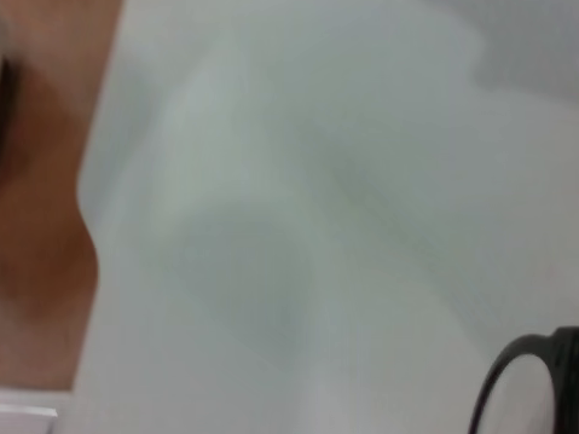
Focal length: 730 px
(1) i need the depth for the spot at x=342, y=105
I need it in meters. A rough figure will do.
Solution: 0.40
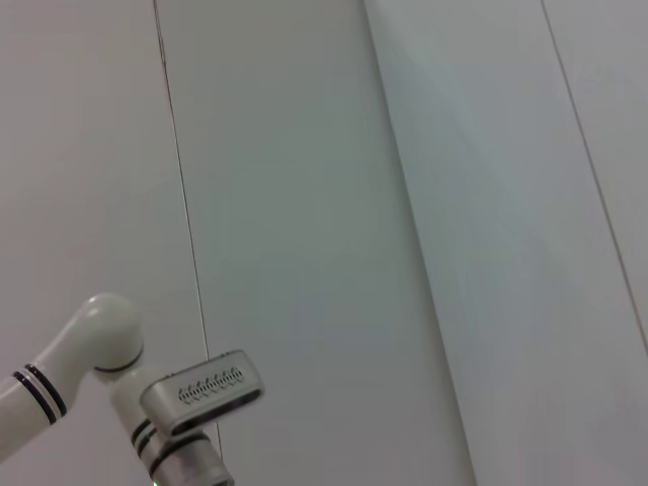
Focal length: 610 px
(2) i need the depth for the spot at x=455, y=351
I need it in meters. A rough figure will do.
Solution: 0.96
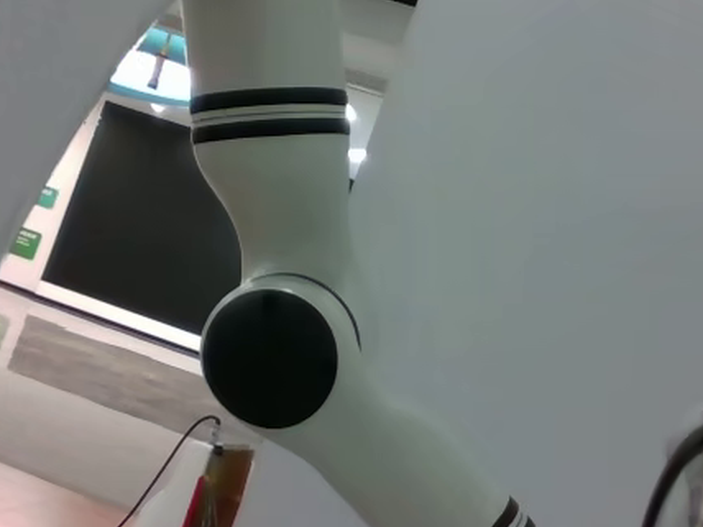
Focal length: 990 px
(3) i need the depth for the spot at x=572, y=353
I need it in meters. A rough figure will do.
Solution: 0.68
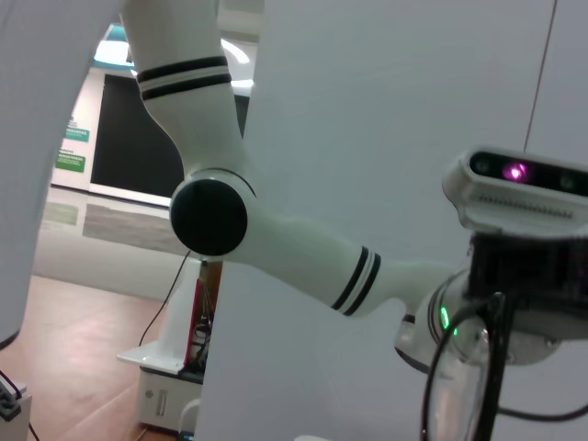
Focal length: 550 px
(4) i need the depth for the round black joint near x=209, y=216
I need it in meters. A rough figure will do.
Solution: 0.38
